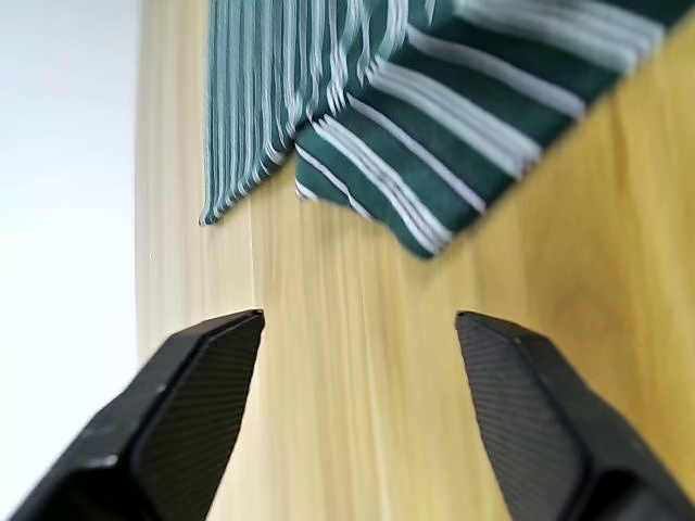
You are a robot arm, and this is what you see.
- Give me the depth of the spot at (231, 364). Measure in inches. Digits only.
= 3.2
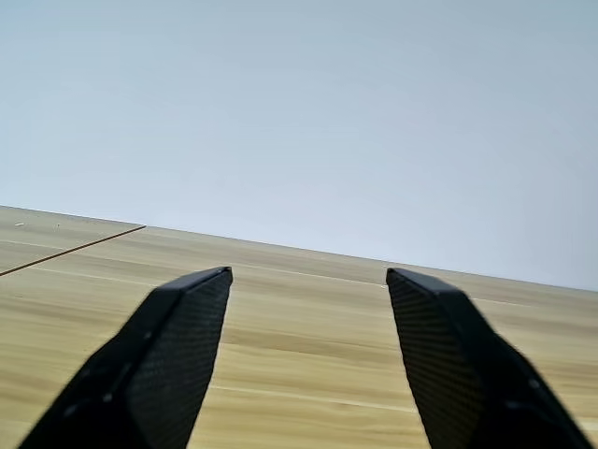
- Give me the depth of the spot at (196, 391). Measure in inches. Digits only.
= 3.1
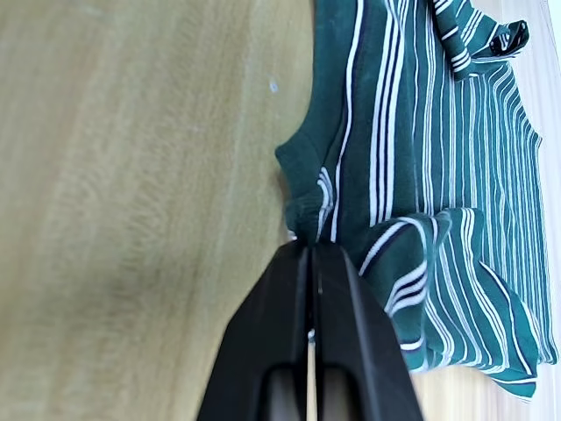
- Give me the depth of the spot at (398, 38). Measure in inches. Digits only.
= 6.7
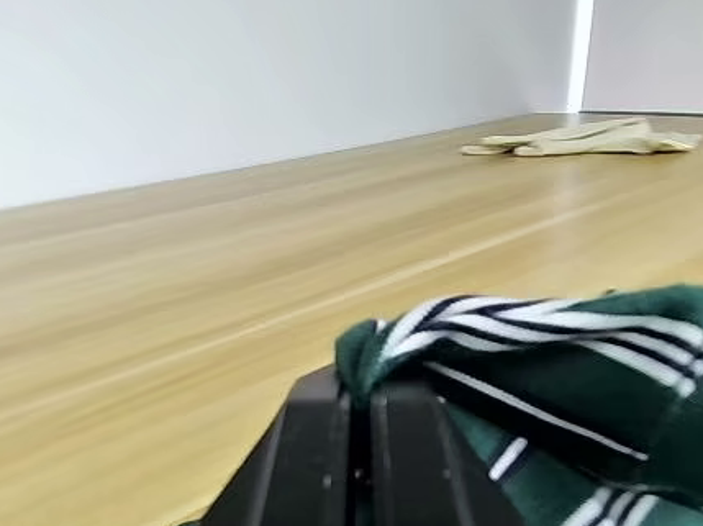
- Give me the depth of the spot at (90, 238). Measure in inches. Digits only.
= 18.5
